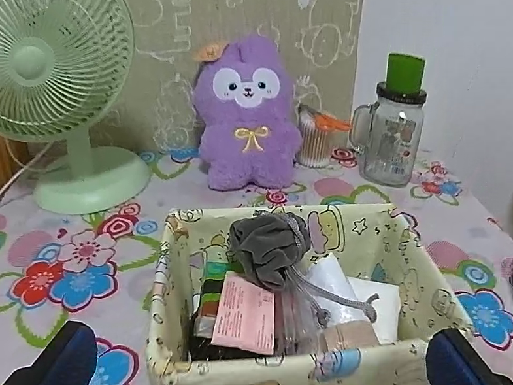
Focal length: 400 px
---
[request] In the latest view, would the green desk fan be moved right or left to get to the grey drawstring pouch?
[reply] right
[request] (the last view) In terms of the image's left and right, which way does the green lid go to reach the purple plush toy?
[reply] left
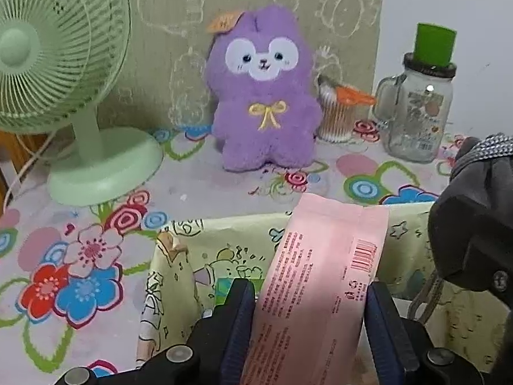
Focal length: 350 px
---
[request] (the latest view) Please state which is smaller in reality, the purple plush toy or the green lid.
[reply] the green lid
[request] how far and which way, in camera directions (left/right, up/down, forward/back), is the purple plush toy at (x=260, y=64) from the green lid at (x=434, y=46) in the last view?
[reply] 21.2 centimeters to the left, 2.5 centimeters down and 1.7 centimeters forward
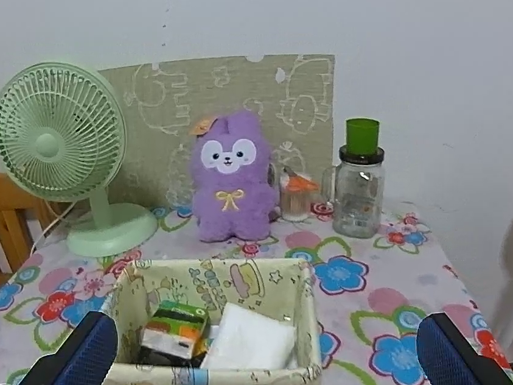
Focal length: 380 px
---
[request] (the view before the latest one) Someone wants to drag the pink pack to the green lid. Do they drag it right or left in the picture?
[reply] right
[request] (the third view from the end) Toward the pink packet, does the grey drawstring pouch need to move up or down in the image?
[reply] down
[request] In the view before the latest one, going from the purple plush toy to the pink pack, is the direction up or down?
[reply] down
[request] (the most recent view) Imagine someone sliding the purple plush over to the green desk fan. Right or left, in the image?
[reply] left
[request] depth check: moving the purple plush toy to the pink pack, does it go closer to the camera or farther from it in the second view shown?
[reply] closer
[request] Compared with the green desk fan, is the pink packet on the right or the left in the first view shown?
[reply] right
